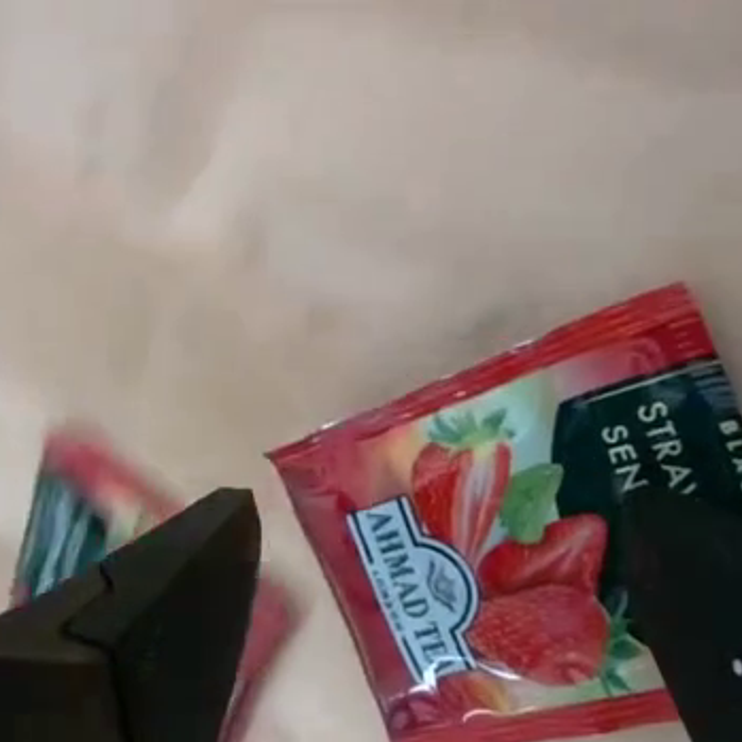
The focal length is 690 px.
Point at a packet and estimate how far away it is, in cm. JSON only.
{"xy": [453, 490], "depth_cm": 11.0}
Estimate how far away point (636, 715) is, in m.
0.106
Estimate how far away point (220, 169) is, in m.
0.117
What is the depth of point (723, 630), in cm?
7.9
